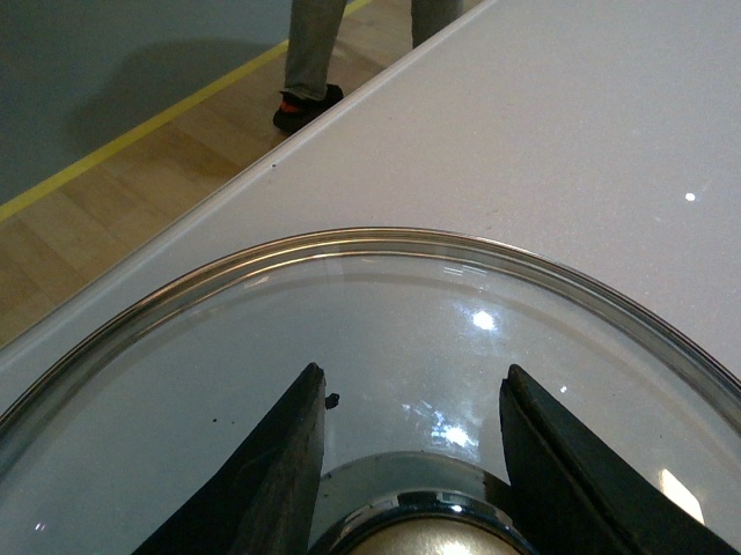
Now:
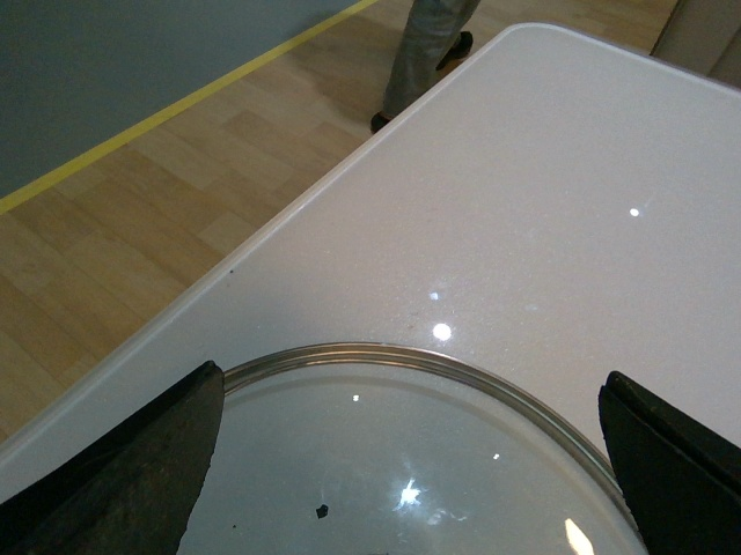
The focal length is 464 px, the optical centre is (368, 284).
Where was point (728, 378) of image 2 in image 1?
out of view
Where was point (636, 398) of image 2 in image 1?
on the gripper
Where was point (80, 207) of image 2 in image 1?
[124, 183]
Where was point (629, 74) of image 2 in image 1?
out of view
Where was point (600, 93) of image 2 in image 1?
out of view
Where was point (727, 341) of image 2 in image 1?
out of view
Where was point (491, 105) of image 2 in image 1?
out of view
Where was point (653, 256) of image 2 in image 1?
out of view
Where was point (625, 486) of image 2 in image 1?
on the gripper
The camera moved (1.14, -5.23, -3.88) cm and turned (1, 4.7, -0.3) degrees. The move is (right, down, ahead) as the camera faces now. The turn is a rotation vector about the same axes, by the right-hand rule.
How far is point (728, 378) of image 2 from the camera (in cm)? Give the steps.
In image 1: out of view, so can't triangulate
Estimated depth ≈ 23.6 cm
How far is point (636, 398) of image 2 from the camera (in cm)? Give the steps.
In image 1: it moves with the camera, so can't triangulate
Estimated depth ≈ 8.9 cm
